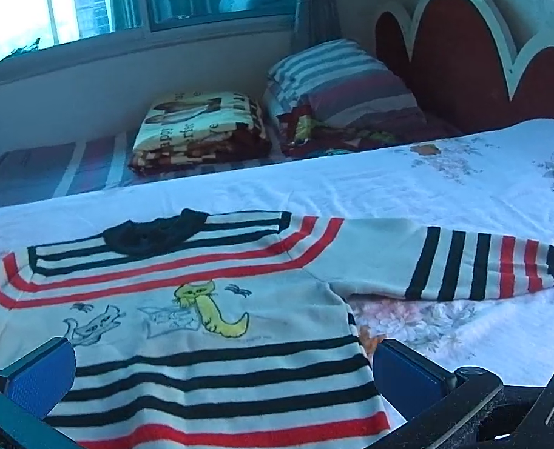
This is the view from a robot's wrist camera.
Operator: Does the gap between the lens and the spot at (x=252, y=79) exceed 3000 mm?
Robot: No.
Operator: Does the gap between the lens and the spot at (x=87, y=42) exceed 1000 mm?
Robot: Yes.
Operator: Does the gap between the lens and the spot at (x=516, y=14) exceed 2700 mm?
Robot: No.
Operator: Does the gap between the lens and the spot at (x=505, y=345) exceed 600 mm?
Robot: No.
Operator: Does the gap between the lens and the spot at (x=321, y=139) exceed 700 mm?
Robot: Yes.
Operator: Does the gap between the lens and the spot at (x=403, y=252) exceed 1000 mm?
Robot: No.
